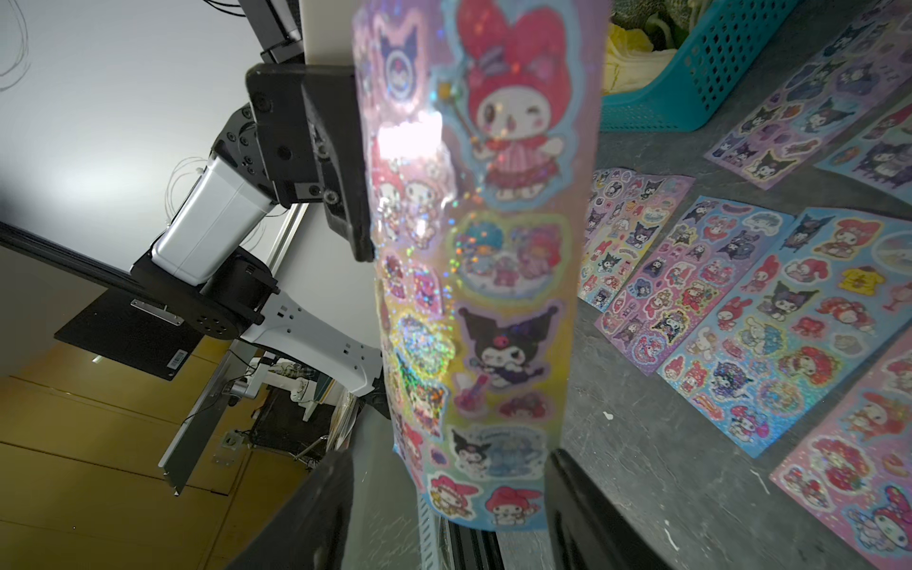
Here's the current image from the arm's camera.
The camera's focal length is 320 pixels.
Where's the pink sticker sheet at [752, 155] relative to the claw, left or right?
right
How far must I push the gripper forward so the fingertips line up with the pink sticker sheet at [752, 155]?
roughly 26.6 centimeters
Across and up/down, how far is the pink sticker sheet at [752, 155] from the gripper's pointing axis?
right: 29.2 centimeters; up: 5.4 centimeters
